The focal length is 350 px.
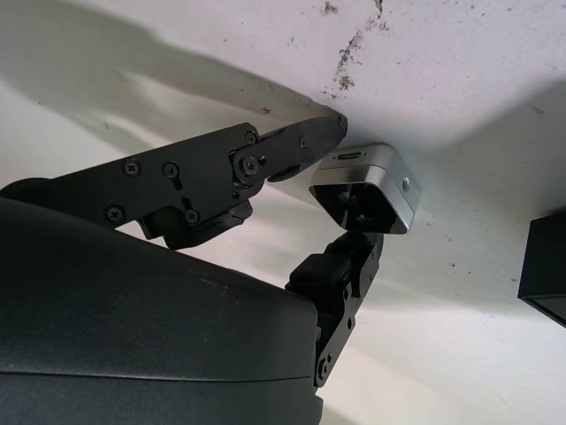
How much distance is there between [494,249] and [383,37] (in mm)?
130

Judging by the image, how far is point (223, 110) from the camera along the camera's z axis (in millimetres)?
189

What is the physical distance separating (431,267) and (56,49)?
0.918ft

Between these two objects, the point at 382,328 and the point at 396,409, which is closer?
the point at 382,328

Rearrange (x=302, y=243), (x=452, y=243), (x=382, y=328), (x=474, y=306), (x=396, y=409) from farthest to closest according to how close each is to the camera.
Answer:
(x=396, y=409) → (x=382, y=328) → (x=302, y=243) → (x=474, y=306) → (x=452, y=243)

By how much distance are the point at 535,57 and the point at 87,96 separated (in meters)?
0.27

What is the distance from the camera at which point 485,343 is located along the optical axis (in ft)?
1.03

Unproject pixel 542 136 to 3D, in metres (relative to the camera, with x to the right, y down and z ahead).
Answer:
(0.085, -0.026, 0.116)

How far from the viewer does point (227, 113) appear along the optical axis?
189 mm

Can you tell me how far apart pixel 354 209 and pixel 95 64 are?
179 millimetres

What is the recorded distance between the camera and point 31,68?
0.26m

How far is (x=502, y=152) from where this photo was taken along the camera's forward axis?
0.13 metres

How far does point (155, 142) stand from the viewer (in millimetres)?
266

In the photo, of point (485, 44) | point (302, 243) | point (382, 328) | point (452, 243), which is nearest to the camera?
point (485, 44)

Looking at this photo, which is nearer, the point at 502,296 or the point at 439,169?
the point at 439,169

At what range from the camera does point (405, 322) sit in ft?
1.23

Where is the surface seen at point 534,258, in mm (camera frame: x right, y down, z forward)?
(97, 18, 136)

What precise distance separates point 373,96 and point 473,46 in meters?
0.04

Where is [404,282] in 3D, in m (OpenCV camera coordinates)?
(0.092, 0.055, 0.279)

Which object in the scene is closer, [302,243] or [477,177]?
[477,177]

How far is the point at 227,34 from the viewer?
5.59 inches

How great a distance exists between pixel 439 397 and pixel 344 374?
258 mm

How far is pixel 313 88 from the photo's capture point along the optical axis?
0.477ft
